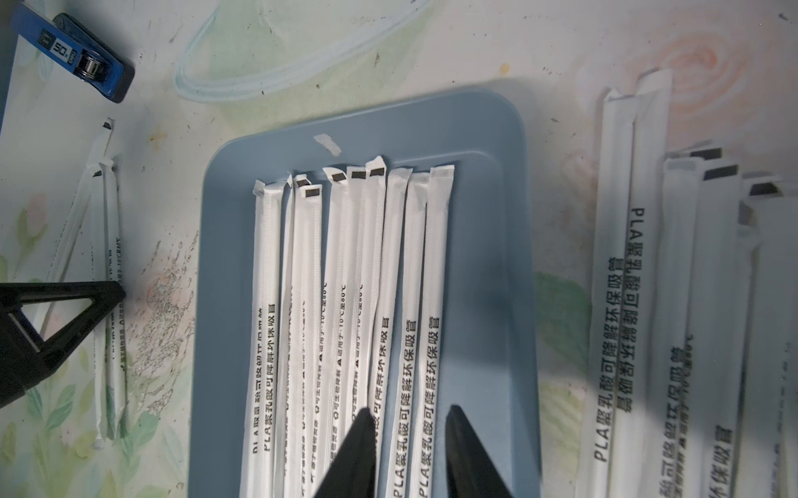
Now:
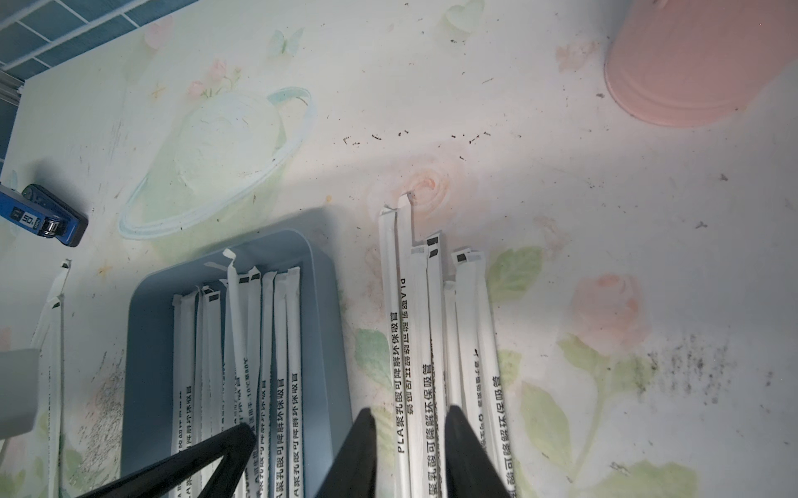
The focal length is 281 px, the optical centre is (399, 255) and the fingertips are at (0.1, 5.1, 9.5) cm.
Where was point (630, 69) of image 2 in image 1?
out of view
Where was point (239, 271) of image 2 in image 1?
[352, 162]
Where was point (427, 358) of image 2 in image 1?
[679, 339]
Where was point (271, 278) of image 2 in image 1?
[404, 178]
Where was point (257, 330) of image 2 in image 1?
[376, 248]
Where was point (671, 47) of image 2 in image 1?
out of view
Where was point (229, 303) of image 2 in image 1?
[337, 204]
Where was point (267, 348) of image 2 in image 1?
[391, 276]
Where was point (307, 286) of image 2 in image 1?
[465, 198]
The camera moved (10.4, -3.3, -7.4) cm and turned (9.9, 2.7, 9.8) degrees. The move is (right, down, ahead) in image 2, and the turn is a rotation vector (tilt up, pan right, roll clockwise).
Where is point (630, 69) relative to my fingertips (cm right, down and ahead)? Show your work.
In image 1: out of view, so can't triangulate
Estimated depth ≈ 19.7 cm
Right of the camera ≈ 16.2 cm
Down from the camera ≈ -12.2 cm
Offset = (right, down, depth) - fingertips = (16.2, -12.2, 19.7) - (0.1, 5.1, 9.5) = (16.1, -17.3, 10.2) cm
Would the fingertips close on that exact spot? no
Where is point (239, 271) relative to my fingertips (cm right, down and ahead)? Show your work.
In image 1: (352, 162)
Lens distortion: small
With the camera's turn undone = (352, 162) rotated by (-9.9, -2.7, -9.8) degrees = (330, 223)
Disparity in x = 330 - 239 = 91 px
Pixels from centre = 330 - 399 = -69 px
Depth = (focal length × move right - pixels from centre × move ahead) / disparity = (281 × 10.4 - (-69) × (-7.4)) / 91 = (2922.4 - 510.6) / 91 = 2411.8 / 91 = 26.5 cm
Right of the camera = (x - centre x) × depth / focal length = (239 - 399) × 26.5 / 281 = -15.1 cm
Down from the camera = (y - centre y) × depth / focal length = (271 - 255) × 26.5 / 281 = 1.5 cm
Offset = (right, down, depth) - fingertips = (-15.1, 1.5, 26.5) - (0.1, 5.1, 9.5) = (-15.2, -3.6, 17.0) cm
Would the fingertips close on that exact spot? no
